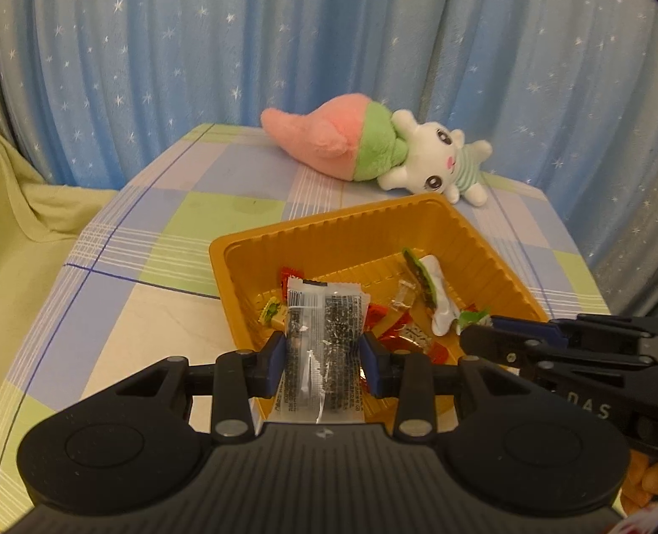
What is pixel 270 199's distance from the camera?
43.3 centimetres

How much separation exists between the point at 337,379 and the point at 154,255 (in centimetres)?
29.5

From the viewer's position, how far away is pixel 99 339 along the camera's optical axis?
25.4 cm

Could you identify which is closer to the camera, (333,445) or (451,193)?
(333,445)

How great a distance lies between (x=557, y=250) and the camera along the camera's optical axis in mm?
439

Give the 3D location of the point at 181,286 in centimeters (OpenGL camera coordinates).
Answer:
(-16.0, -2.1, -31.5)

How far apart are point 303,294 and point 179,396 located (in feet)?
0.32

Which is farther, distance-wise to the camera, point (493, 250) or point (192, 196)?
point (192, 196)

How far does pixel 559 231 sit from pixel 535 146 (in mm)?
229

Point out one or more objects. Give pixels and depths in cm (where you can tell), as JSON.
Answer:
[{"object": "blue starred curtain", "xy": [332, 59], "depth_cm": 58.9}, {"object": "green candy", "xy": [471, 318]}, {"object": "white-and-green wrapper", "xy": [438, 290], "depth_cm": 31.4}, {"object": "orange plastic tray", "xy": [492, 248]}, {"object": "pale green cloth", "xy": [38, 206]}, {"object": "white bunny doll", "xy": [433, 164], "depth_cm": 43.1}]

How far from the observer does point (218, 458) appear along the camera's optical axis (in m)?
0.05

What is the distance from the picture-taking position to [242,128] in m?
0.61

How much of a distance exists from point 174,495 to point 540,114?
78.6 centimetres

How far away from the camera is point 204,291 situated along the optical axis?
314mm

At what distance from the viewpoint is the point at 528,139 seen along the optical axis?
566 millimetres

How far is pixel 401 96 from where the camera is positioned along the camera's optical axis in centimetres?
53.4

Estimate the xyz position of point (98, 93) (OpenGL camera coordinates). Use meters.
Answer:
(-0.657, 0.492, -0.610)

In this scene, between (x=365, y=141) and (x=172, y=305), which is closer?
(x=172, y=305)
